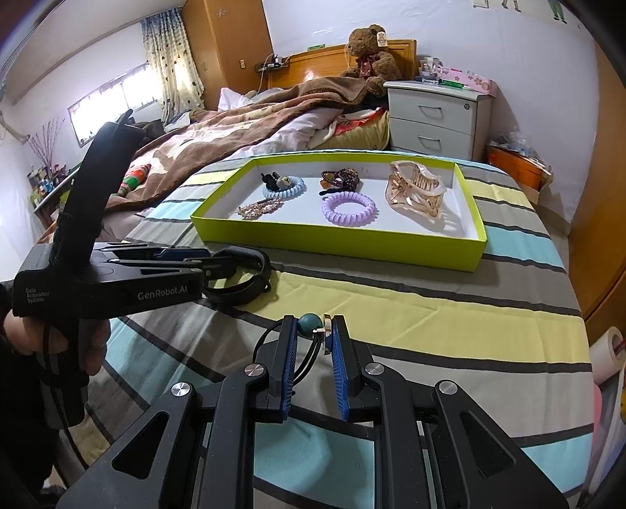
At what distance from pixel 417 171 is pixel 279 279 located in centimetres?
17.7

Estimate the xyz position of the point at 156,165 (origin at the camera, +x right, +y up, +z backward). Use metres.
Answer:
(-0.621, 0.390, -0.763)

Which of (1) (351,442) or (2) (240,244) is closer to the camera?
(1) (351,442)

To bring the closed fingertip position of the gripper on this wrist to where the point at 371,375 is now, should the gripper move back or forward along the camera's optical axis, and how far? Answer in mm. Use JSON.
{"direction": "back", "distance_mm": 55}

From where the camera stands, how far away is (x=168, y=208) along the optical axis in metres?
0.337

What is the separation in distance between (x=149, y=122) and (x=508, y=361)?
9.356 ft

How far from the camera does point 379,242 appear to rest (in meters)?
0.173

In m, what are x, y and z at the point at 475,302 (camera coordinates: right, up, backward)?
(0.119, -0.029, -0.144)

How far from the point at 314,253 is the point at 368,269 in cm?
5.0

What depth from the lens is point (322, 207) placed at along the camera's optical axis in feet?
0.782

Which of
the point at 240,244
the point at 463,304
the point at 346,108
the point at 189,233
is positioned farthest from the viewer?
the point at 346,108

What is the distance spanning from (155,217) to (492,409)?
1.498ft

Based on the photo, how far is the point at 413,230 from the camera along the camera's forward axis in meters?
0.206

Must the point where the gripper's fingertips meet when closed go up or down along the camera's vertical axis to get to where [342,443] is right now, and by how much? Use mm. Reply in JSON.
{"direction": "down", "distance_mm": 60}

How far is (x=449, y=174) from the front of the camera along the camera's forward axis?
0.795 ft

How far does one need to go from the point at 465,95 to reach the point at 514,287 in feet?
2.707

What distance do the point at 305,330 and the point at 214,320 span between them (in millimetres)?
91

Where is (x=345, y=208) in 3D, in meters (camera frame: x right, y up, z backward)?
(0.035, 0.056, -0.243)

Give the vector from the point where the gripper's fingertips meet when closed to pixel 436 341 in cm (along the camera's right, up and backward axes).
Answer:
(7.8, -1.3, -0.3)

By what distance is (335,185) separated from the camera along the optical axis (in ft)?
0.897

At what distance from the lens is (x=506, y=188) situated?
23.8cm

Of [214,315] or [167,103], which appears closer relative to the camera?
[214,315]

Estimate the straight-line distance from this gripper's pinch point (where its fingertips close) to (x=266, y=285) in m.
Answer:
0.067

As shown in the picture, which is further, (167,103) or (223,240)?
(167,103)

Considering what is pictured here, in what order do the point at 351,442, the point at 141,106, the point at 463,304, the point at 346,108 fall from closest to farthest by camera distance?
1. the point at 351,442
2. the point at 463,304
3. the point at 346,108
4. the point at 141,106

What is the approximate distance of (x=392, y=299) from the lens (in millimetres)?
161

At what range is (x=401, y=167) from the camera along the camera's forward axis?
0.767 ft
